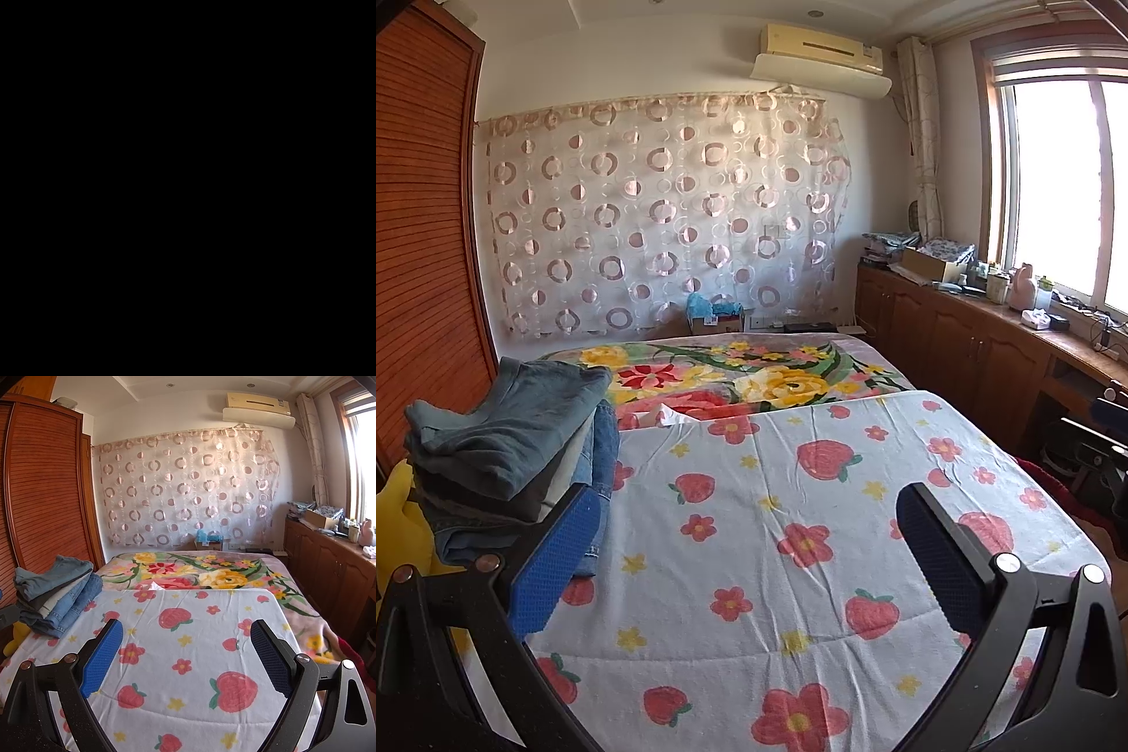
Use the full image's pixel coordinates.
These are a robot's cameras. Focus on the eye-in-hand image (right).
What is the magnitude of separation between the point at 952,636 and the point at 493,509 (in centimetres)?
38.4

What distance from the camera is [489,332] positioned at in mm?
1007

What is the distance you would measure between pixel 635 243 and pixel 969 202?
1944mm

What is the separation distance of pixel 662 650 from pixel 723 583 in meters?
0.081

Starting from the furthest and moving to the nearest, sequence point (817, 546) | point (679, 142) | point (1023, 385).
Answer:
point (679, 142), point (1023, 385), point (817, 546)

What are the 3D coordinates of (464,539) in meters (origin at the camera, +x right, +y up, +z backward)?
(-0.233, -0.129, -0.198)

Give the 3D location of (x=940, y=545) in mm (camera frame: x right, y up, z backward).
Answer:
(48, -42, -74)

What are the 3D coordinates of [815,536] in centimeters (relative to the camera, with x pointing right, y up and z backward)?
(6.1, -15.2, -31.6)

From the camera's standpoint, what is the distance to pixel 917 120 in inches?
63.85

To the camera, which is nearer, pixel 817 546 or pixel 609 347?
pixel 817 546

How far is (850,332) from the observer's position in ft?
7.361

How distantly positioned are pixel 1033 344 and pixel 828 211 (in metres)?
1.430

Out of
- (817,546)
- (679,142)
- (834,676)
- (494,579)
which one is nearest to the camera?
(494,579)

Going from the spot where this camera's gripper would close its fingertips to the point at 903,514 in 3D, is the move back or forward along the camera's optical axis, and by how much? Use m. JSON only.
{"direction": "back", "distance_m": 0.030}

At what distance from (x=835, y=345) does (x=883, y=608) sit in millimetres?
1365

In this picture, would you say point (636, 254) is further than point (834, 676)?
Yes

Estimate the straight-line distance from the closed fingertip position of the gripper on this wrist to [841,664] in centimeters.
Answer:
19.6

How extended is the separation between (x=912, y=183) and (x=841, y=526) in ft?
8.013

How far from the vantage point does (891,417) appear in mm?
503

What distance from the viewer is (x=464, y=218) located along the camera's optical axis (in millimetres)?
789

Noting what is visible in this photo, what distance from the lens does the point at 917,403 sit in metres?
0.538

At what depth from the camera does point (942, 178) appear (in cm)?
176.3

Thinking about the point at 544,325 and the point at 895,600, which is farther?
the point at 544,325

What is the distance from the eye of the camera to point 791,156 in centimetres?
184.0

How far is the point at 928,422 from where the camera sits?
1.602ft

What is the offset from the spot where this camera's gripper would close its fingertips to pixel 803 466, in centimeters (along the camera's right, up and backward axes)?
(6.1, -6.4, -27.9)

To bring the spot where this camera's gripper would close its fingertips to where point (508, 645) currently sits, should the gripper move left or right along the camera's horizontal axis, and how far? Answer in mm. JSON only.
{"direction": "left", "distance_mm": 40}
